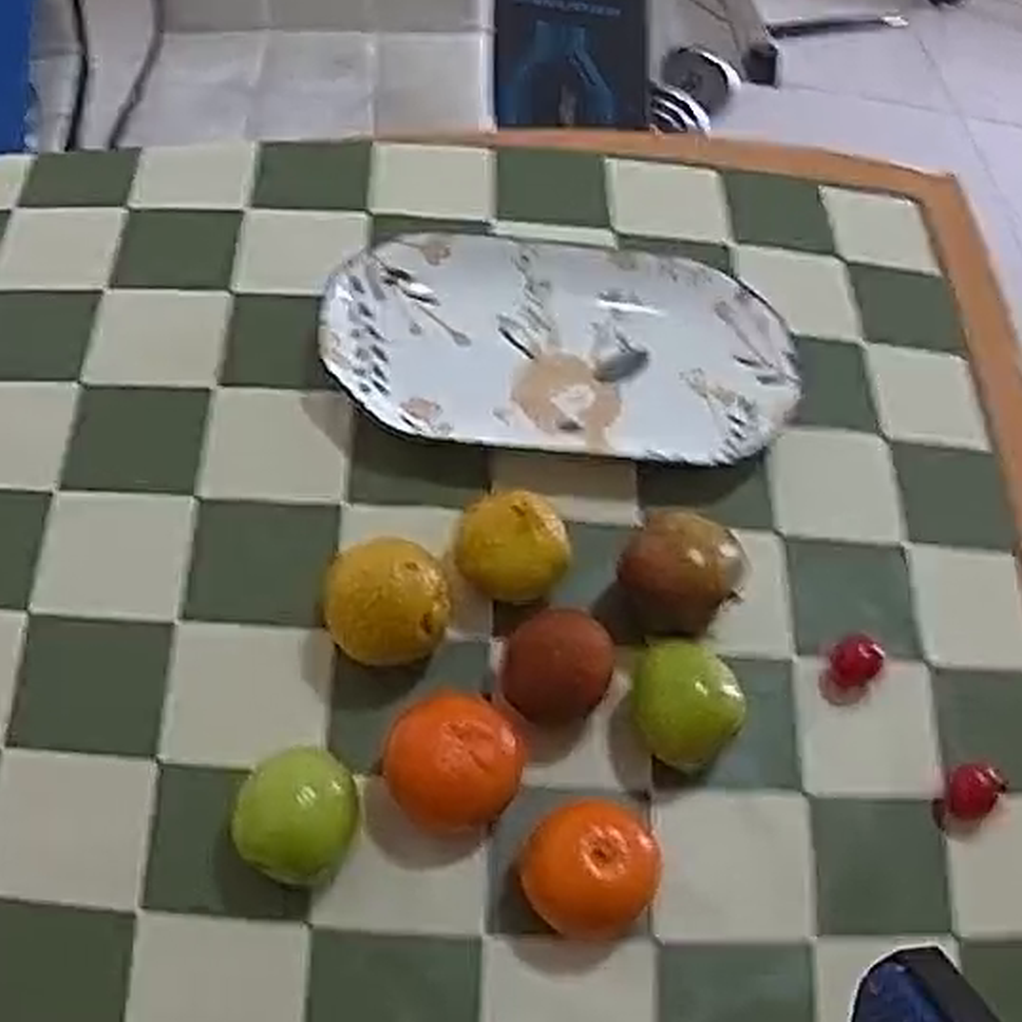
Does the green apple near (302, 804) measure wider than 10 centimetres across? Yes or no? No.
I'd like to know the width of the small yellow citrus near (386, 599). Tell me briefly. Looks like 5.9 centimetres.
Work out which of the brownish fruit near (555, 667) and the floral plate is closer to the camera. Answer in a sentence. The brownish fruit is nearer the lens.
